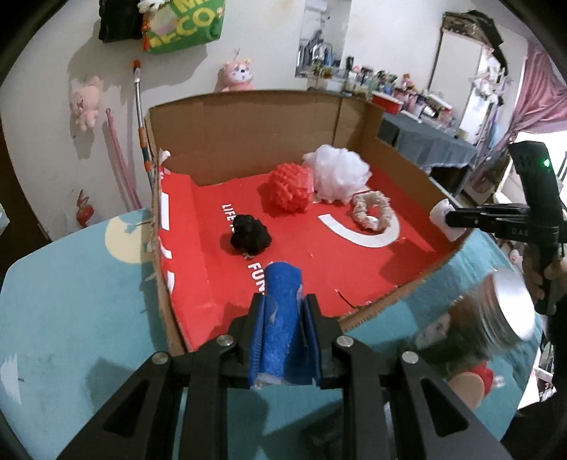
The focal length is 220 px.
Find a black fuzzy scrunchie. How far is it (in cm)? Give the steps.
Location: (250, 235)
Edges: (233, 221), (264, 250)
Apparent size = sqrt((264 - 233)**2 + (250 - 221)**2) = 42 px
Actual size ~ 4.4 cm
Distance from the camera = focal length * actual size / apparent size = 220 * 4.4 / 42 = 23.0 cm
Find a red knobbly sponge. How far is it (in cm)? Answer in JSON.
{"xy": [290, 187], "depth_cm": 24.7}
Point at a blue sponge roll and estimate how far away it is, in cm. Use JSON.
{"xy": [279, 318], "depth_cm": 10.8}
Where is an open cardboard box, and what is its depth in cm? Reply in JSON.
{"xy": [248, 127], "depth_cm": 26.3}
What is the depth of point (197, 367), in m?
0.061
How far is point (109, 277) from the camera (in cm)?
18.8
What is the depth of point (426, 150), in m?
0.775
